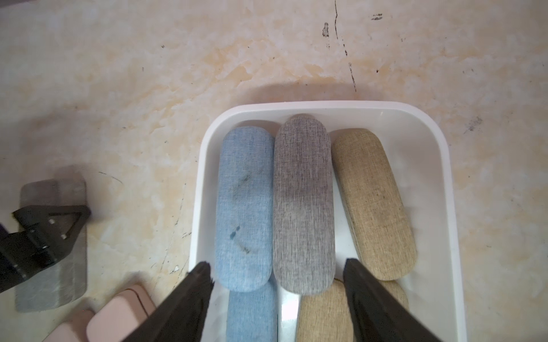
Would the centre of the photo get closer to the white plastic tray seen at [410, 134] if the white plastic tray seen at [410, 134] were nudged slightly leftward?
Yes.
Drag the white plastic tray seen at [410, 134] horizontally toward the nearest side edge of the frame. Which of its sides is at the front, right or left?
Right.
